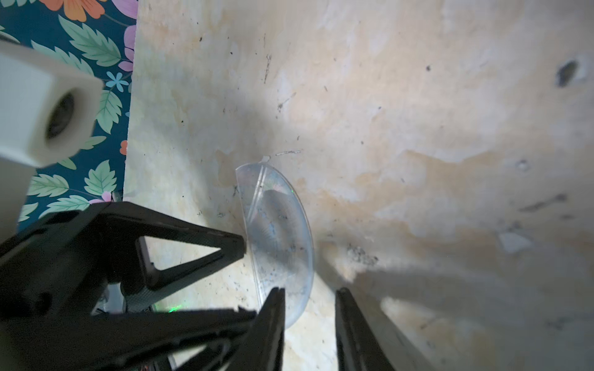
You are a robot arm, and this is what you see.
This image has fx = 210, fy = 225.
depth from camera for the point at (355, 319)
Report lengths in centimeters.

Around 7 centimeters

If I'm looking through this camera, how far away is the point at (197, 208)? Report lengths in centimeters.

Around 20 centimeters

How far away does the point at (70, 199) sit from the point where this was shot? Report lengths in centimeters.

Around 43 centimeters

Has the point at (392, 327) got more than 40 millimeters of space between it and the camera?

Yep

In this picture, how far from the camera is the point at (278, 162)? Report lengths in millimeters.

Around 126 millimeters

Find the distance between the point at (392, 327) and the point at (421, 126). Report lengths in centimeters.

Around 8 centimeters

